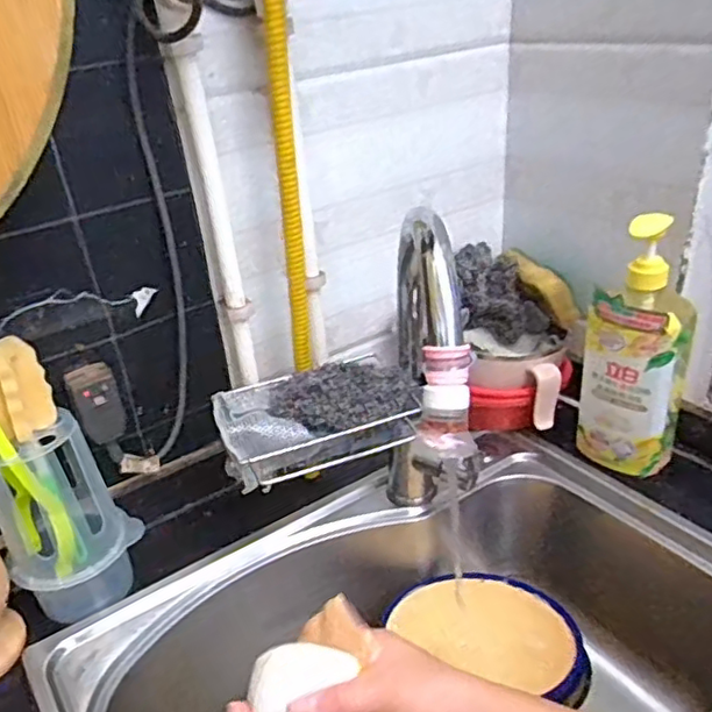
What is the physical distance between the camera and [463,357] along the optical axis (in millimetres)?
446

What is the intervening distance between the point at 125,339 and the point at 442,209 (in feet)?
1.343

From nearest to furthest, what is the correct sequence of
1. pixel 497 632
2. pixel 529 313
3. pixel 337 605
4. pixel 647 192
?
1. pixel 337 605
2. pixel 497 632
3. pixel 647 192
4. pixel 529 313

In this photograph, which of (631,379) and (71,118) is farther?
(631,379)

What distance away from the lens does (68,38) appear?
1.615 feet

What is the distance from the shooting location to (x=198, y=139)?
627 millimetres

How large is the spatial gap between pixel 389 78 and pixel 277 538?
0.498 metres

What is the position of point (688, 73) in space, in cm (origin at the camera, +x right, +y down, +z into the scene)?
(30.0, -25.3, 66.2)

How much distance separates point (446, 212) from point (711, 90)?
29.9 cm

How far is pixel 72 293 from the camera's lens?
62.3cm

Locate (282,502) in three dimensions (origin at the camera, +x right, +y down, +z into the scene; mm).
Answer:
(-82, 163, 748)

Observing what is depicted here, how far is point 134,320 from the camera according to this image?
66.2 centimetres

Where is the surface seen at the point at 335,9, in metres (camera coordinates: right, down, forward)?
(-0.021, -0.324, 0.683)

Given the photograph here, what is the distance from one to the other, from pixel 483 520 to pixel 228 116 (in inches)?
20.13

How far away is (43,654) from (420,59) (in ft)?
2.278

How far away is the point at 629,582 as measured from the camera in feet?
2.320

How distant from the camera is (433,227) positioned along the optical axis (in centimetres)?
48.4

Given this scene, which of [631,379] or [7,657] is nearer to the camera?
[7,657]

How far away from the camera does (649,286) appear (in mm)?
675

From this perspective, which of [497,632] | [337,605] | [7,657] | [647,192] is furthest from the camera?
[647,192]

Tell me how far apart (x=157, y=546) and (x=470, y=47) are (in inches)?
25.14

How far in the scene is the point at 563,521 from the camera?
0.739 meters

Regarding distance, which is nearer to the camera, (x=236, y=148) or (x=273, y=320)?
(x=236, y=148)
